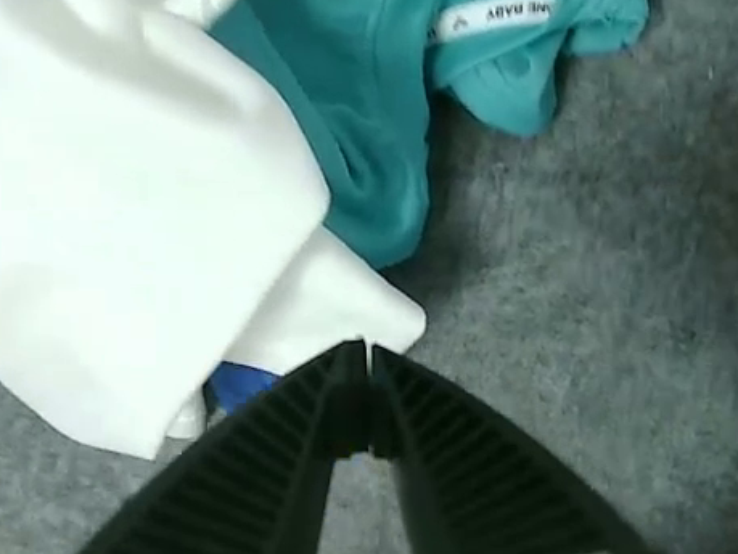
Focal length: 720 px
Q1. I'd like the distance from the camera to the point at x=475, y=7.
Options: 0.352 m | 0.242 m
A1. 0.242 m

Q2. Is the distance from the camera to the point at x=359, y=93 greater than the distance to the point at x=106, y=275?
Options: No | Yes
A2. Yes

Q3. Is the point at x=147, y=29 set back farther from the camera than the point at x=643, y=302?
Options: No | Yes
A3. No

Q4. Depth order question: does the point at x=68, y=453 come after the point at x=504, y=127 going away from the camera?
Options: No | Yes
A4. Yes

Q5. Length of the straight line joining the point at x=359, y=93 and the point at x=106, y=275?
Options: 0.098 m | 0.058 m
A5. 0.098 m

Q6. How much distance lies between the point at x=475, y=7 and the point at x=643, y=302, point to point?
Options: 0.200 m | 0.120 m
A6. 0.120 m

